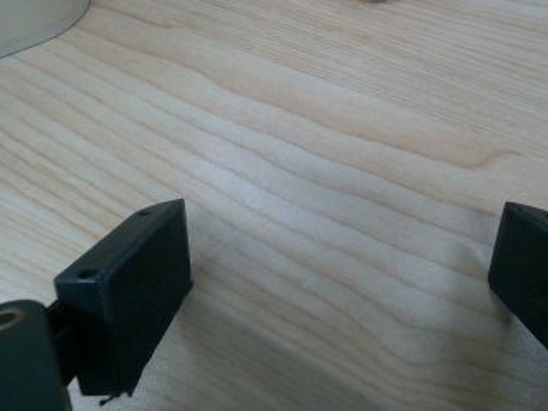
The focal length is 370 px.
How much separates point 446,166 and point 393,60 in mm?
49

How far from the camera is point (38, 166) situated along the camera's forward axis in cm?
12.6

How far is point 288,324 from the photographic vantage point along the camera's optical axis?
9.7 cm

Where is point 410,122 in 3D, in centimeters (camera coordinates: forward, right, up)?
(12.3, 4.6, 2.8)

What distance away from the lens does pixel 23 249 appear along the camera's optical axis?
0.113 m

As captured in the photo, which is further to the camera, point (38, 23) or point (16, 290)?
point (38, 23)

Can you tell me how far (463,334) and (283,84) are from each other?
0.099 metres

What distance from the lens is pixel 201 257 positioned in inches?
4.25

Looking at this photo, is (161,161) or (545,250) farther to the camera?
(161,161)

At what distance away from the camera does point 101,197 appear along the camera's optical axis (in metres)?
0.119

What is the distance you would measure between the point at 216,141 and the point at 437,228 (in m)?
0.075

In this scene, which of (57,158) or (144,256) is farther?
(57,158)

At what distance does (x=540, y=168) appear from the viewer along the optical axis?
0.365ft

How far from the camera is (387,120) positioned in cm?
12.4

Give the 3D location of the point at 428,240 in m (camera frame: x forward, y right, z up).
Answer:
(0.104, 0.045, -0.010)

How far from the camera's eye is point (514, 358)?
8.8 centimetres

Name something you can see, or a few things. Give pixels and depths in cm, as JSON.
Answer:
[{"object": "cream container", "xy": [0, 26], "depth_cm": 15.1}]

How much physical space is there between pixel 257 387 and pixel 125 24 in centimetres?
14.6
